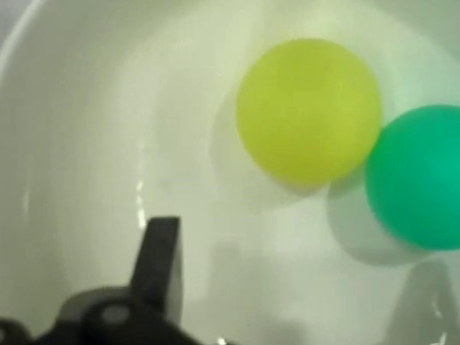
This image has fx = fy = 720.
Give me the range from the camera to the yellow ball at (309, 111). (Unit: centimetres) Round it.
Looks like 19 centimetres.
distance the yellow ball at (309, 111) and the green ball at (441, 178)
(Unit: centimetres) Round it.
I get 4 centimetres.
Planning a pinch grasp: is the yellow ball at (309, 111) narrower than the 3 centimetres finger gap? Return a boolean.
False
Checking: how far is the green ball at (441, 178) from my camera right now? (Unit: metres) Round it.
Around 0.19 metres.
